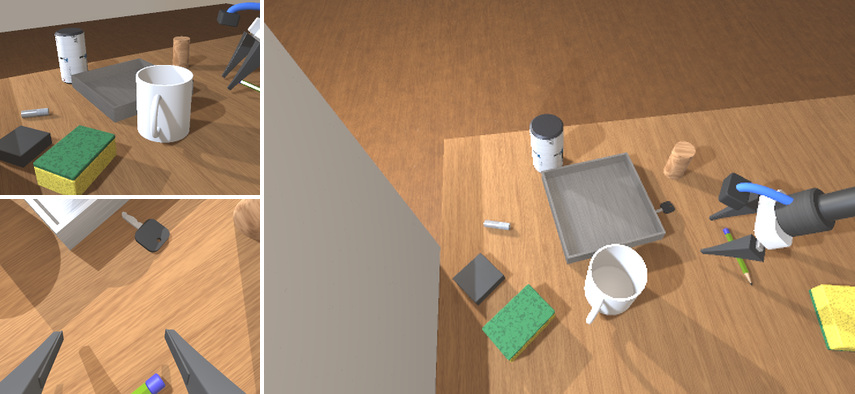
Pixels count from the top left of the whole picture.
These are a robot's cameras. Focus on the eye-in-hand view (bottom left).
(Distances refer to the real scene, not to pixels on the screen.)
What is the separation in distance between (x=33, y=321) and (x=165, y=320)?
11.0 centimetres

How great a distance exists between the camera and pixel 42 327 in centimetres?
13.3

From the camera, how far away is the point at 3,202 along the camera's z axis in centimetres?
14.7

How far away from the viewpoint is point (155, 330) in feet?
0.443

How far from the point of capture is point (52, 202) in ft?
0.475

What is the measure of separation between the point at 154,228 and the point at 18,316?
140 millimetres

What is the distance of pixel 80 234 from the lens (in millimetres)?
134

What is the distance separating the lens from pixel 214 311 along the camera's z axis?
138 mm

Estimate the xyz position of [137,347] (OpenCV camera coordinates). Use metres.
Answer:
(0.005, 0.040, 0.133)

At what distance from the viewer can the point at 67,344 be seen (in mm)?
132

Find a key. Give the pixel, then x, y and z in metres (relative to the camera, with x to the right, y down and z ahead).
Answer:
(148, 233), at (0.016, -0.055, 0.143)

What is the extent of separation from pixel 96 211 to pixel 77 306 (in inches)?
3.10

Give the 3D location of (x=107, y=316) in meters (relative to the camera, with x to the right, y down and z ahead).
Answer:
(-0.019, 0.017, 0.135)

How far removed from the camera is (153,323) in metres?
0.136

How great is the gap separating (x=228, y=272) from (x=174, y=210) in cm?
7.2
